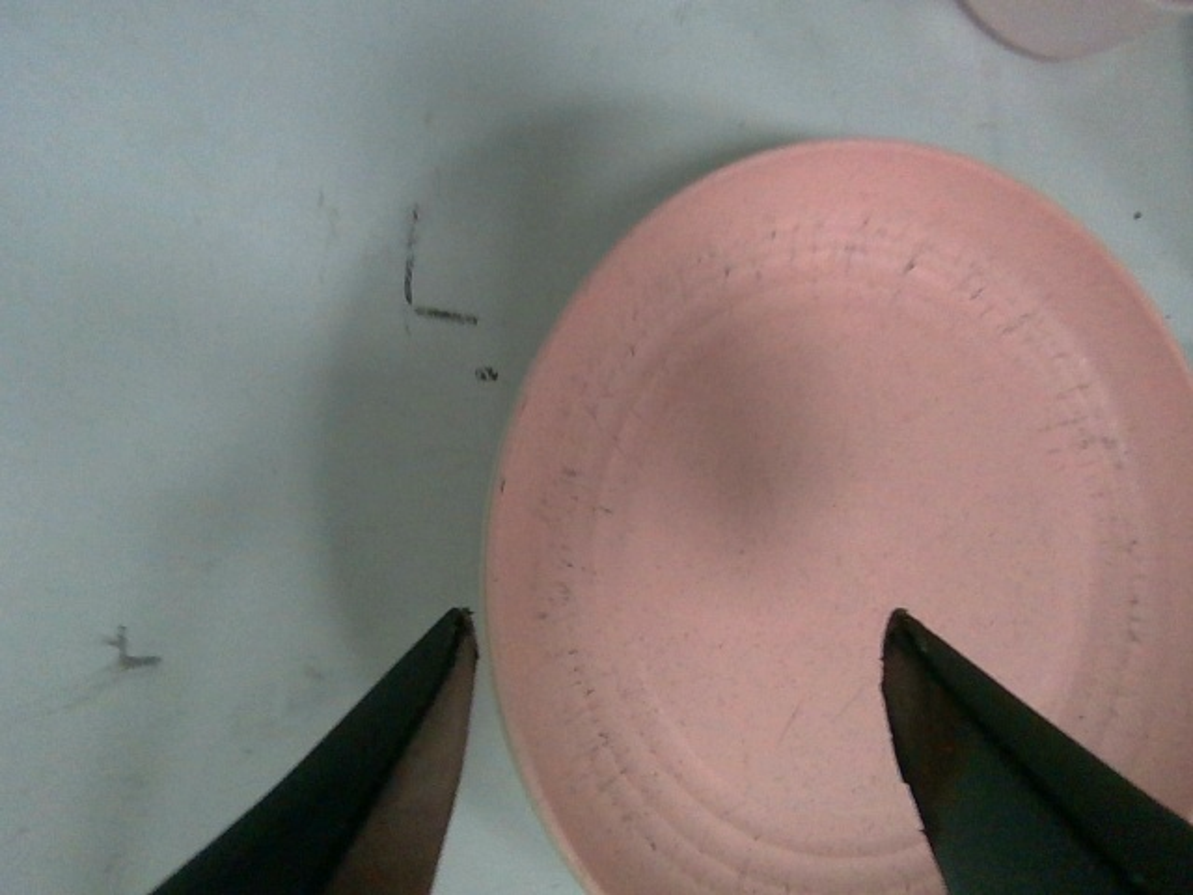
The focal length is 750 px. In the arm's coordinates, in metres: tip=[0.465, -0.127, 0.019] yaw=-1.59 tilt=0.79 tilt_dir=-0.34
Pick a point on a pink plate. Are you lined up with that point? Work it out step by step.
Pink plate: pixel (839, 523)
Where the gripper would land if lowered vertically: (540, 614)
Error right in the image ≈ 0.090 m
Error up in the image ≈ 0.027 m
Image right, in the arm's axes = (cos(yaw), sin(yaw)) = (cos(-1.59), sin(-1.59)) = (-0.019, -1.000)
Image up, in the arm's axes = (-sin(yaw), cos(yaw)) = (1.000, -0.019)
Move = error right × image right + error up × image up = 0.090 × (-0.019, -1.000) + 0.027 × (1.000, -0.019) = (0.025, -0.091) m
New position = tip + move = (0.465, -0.127) + (0.025, -0.091) = (0.490, -0.218) m
Distance to move = √(0.025² + (-0.091)²) = 0.094 m
Lined up (within 0.02 m)? 0.094 ≥ 0.02, so no
